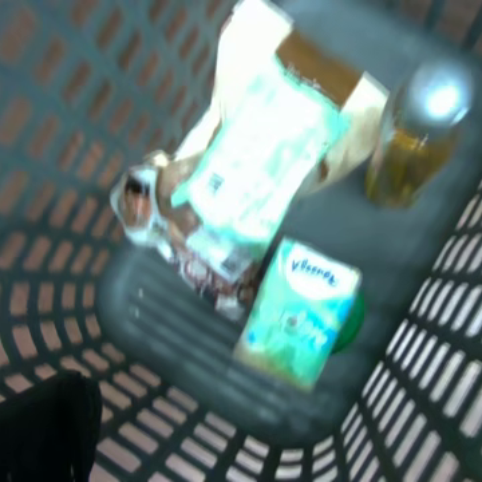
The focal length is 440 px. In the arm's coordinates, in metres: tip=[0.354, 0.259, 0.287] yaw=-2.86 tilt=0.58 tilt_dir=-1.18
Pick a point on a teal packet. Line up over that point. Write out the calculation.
Teal packet: pixel (309, 285)
Going straight down, the gripper lands at: (317, 336)
Offset right in the image ≈ -0.005 m
Offset up in the image ≈ 0.027 m
Image right, in the arm's axes = (cos(yaw), sin(yaw)) = (cos(-2.86), sin(-2.86)) = (-0.961, -0.278)
Image up, in the arm's axes = (-sin(yaw), cos(yaw)) = (0.278, -0.961)
Move = offset right × image right + offset up × image up = -0.005 × (-0.961, -0.278) + 0.027 × (0.278, -0.961) = (0.012, -0.025) m
New position = tip + move = (0.354, 0.259) + (0.012, -0.025) = (0.366, 0.234) m
Distance to move = √(0.012² + (-0.025)²) = 0.028 m
Lined up already (within 0.02 m)? 0.028 ≥ 0.02, so no
